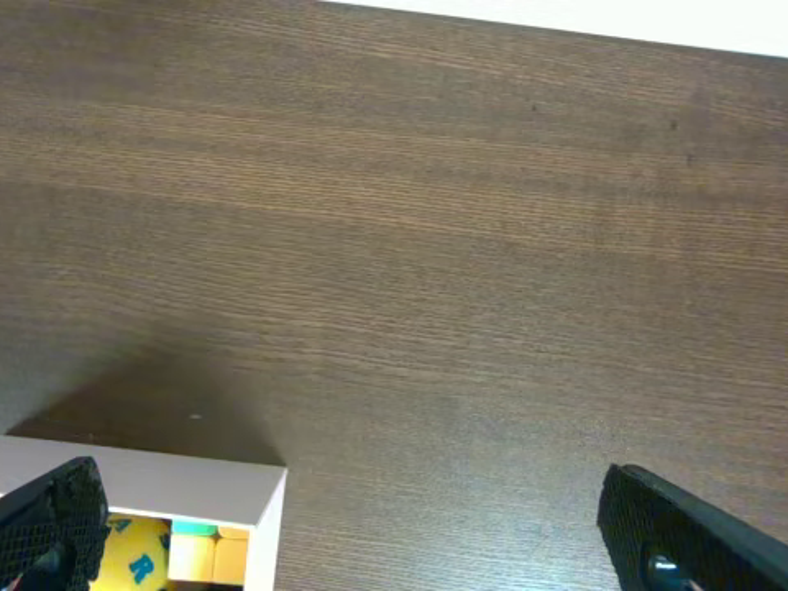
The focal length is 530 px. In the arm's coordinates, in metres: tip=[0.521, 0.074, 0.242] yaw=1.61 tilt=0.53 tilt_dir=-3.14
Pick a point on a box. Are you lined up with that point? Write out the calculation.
Box: pixel (161, 485)
Where the gripper would land: (354, 385)
Error right in the picture ≈ -0.102 m
Error up in the picture ≈ -0.048 m
Picture right, in the arm's axes = (cos(yaw), sin(yaw)) = (cos(1.61), sin(1.61)) = (-0.039, 0.999)
Picture up, in the arm's axes = (-sin(yaw), cos(yaw)) = (-0.999, -0.039)
Move = error right * picture right + error up * picture up = -0.102 * (-0.039, 0.999) + (-0.048) * (-0.999, -0.039) = (0.052, -0.100) m
Goal = tip + move = (0.521, 0.074) + (0.052, -0.100) = (0.573, -0.026) m
Distance to move = sqrt(0.052^2 + (-0.100)^2) = 0.113 m
Lined up (within 0.02 m)? 0.113 >= 0.02, so no
